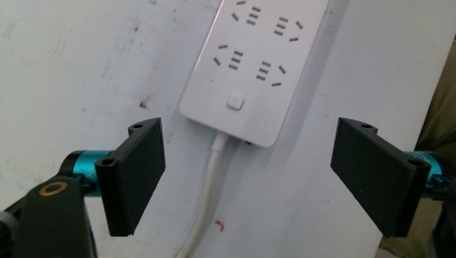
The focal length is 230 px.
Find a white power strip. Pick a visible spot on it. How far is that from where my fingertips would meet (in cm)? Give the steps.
Where the fingertips would meet: at (248, 144), depth ≈ 11.4 cm
White power strip: at (240, 90), depth ≈ 19.7 cm
Forward = object depth - fingertip depth = 19.7 - 11.4 = 8.3 cm
Right of the fingertips ≈ 0.1 cm
Down from the fingertips ≈ -4.0 cm
Straight-line distance = sqrt(forward^2 + right^2 + down^2) = sqrt(8.3^2 + 0.1^2 + (-4.0)^2) = 9.2 cm
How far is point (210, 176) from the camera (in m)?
0.212
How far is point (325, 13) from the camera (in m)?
0.229
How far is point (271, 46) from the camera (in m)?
0.199
